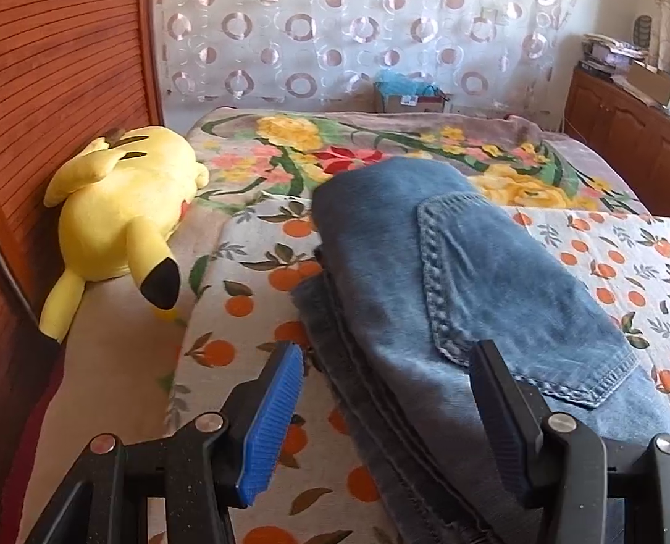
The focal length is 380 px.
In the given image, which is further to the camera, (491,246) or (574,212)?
(574,212)

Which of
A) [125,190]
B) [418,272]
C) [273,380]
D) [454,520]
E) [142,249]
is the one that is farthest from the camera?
[125,190]

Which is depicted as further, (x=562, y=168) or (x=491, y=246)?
(x=562, y=168)

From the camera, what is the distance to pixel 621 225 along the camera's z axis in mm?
341

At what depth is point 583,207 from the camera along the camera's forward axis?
33.92 inches

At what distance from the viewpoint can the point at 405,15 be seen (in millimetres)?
1532

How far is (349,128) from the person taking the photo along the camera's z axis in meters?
1.112

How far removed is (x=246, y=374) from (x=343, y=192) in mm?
123

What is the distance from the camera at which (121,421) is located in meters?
0.405

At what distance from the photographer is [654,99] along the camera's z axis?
113.3cm

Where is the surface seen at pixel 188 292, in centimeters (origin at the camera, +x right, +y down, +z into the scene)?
(-21.7, 3.2, 53.6)

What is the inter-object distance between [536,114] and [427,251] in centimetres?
216.9

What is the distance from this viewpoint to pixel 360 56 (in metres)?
1.672

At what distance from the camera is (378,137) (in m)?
1.080

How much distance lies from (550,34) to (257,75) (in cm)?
157.5

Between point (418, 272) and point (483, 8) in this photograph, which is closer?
point (418, 272)

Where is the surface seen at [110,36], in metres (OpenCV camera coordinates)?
(-0.539, -0.521, 0.640)

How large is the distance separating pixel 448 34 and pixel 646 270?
70.44 inches

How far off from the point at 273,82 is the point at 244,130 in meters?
0.871

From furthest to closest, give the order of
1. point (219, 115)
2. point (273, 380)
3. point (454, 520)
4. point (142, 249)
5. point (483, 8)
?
point (483, 8)
point (219, 115)
point (142, 249)
point (454, 520)
point (273, 380)

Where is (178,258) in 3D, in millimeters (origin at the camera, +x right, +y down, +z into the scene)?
(-257, -20, 586)

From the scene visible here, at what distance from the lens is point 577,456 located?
58 mm

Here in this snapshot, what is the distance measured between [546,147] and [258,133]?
972 mm
